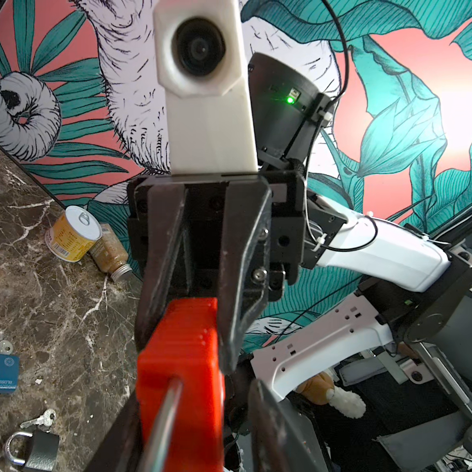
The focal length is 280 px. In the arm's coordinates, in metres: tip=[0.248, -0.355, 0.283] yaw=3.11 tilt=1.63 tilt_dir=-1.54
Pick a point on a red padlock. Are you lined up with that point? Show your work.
Red padlock: pixel (178, 361)
Where the gripper would land if lowered vertically: (195, 396)
Error right in the image ≈ -0.024 m
Error up in the image ≈ -0.015 m (as if seen from straight overhead; perspective puts the point's pixel above the landing spot)
Image right, in the arm's axes = (cos(yaw), sin(yaw)) = (cos(3.11), sin(3.11)) = (-1.000, 0.032)
Image up, in the arm's axes = (-sin(yaw), cos(yaw)) = (-0.032, -1.000)
Move = error right × image right + error up × image up = -0.024 × (-1.000, 0.032) + (-0.015) × (-0.032, -1.000) = (0.024, 0.014) m
Target = tip + move = (0.248, -0.355) + (0.024, 0.014) = (0.272, -0.341) m
Length of the move = √(0.024² + 0.014²) = 0.028 m
Lined up (within 0.02 m)? 0.028 ≥ 0.02, so no
